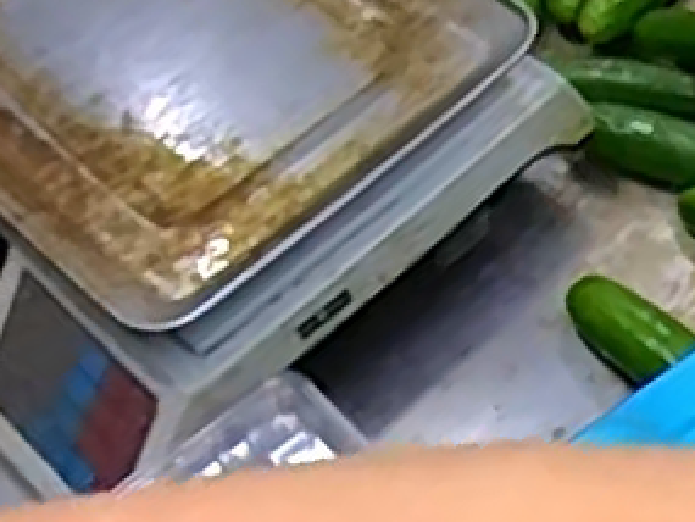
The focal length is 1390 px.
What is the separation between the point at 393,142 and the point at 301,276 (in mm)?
73

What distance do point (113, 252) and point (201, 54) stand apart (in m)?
0.128

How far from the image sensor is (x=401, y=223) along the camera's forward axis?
0.643 meters

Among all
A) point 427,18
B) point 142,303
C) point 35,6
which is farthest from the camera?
point 35,6

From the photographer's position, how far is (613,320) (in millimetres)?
639

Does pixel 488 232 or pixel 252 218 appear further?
pixel 488 232

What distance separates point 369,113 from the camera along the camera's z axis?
65.7 centimetres

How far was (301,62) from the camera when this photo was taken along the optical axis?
688 mm

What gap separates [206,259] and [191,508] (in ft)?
1.119

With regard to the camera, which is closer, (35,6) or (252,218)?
(252,218)

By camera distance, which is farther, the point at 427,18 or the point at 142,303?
the point at 427,18

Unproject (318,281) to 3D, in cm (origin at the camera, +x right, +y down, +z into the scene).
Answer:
(-1.2, 0.9, 63.0)

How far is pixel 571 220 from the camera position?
732mm

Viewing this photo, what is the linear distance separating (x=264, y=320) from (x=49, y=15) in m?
0.229

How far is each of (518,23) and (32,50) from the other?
0.249 m

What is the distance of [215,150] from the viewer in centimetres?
66.6

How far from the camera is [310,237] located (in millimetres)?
615

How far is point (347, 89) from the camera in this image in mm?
669

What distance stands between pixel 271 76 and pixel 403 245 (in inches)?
4.32

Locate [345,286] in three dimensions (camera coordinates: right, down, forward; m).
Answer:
(0.000, 0.011, 0.638)

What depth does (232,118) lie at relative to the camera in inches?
26.60

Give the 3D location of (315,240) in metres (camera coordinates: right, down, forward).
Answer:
(-0.013, -0.009, 0.618)

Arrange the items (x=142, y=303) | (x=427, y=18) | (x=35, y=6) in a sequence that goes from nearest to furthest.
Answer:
1. (x=142, y=303)
2. (x=427, y=18)
3. (x=35, y=6)
